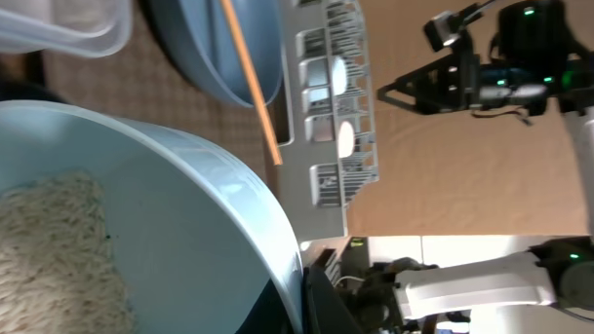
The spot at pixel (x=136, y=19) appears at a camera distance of 0.244m.
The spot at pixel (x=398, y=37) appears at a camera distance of 0.961m.
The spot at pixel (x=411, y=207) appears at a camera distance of 1.015m.
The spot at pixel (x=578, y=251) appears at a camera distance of 0.413m.
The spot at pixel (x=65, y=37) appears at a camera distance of 0.098m.
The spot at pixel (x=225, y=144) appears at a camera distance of 0.352m.
